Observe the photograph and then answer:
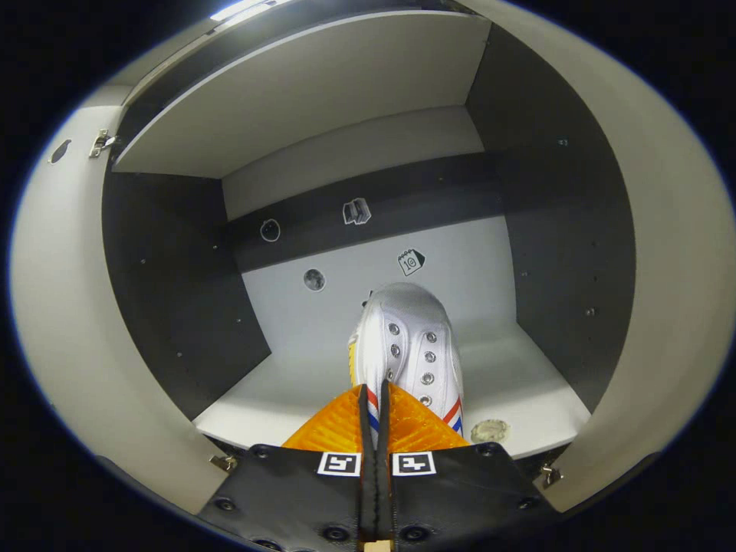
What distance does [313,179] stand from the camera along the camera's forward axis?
0.371 m

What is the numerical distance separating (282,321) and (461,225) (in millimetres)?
374

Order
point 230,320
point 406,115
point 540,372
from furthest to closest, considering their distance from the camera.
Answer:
point 230,320, point 406,115, point 540,372

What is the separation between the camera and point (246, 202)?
0.403 metres

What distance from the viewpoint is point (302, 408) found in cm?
28.2

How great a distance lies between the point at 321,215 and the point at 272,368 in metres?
0.329

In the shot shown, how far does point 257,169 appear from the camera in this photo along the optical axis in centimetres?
38.4

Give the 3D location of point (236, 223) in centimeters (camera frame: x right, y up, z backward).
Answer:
(-25.3, 11.6, -41.6)

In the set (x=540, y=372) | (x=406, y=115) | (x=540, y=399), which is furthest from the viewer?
(x=406, y=115)

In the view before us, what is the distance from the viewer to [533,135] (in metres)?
0.158

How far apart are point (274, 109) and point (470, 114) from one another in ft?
0.967

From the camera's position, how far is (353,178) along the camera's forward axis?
1.177ft

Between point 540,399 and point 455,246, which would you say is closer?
point 540,399

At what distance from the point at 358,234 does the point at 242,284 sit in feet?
0.844

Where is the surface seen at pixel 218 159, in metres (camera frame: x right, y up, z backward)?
(-0.259, 0.231, -0.323)

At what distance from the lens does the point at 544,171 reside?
6.69 inches

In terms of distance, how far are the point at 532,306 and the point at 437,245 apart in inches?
7.00

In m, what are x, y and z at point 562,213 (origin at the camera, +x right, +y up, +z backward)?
(0.177, 0.067, -0.167)

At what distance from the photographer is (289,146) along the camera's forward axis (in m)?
0.364

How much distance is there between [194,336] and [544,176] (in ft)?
1.654

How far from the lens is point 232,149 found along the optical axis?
0.311 meters

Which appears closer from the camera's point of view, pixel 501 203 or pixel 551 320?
pixel 551 320

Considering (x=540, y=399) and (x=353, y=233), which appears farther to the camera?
(x=353, y=233)
